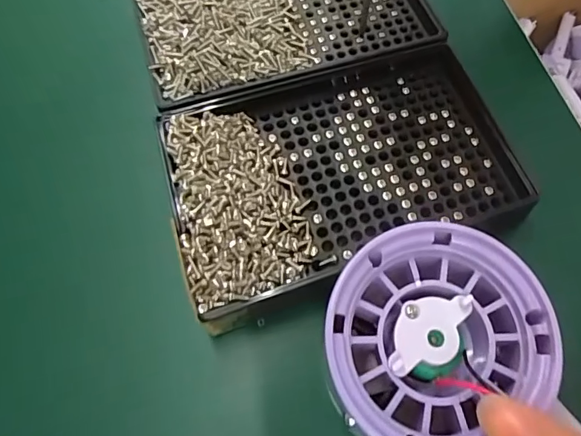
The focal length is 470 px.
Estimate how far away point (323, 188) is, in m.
0.184
